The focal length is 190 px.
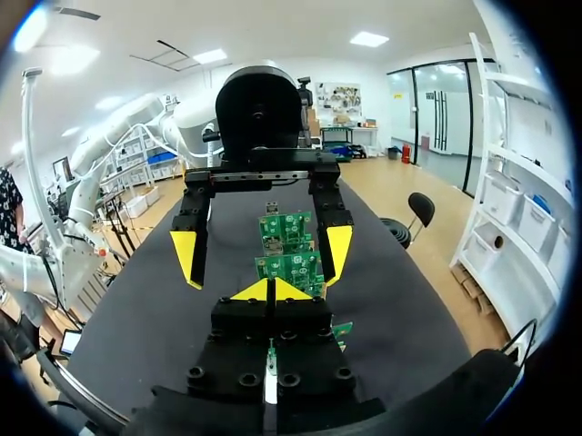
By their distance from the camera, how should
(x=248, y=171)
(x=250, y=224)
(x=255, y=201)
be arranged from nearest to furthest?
(x=248, y=171)
(x=250, y=224)
(x=255, y=201)

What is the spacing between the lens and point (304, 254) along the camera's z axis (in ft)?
0.57

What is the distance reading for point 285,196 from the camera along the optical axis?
0.65 metres

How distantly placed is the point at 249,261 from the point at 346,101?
4.49 meters

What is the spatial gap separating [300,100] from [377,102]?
4.98m

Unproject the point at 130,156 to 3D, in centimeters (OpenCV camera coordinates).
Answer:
(-403.4, -150.8, 392.2)

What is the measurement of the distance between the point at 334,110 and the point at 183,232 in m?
4.49

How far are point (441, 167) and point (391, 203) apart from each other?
2.24m

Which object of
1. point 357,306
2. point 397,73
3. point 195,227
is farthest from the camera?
point 397,73

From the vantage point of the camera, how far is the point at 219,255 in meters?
0.41

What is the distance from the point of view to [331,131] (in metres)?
3.77

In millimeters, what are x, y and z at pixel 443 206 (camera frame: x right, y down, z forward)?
(2123, -68, 1802)

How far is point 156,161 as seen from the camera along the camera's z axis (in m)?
3.93

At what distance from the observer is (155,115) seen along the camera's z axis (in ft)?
1.56

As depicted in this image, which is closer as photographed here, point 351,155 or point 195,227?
point 195,227

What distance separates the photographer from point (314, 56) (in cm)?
319.3

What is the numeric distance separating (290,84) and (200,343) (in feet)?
1.07

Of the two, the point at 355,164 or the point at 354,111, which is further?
the point at 354,111

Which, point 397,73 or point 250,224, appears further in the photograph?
point 397,73

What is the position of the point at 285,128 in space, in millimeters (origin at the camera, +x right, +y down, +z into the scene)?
(6, -68, 146)

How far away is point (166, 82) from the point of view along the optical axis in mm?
3305

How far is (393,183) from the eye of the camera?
8.299ft

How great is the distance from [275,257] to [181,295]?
249 millimetres
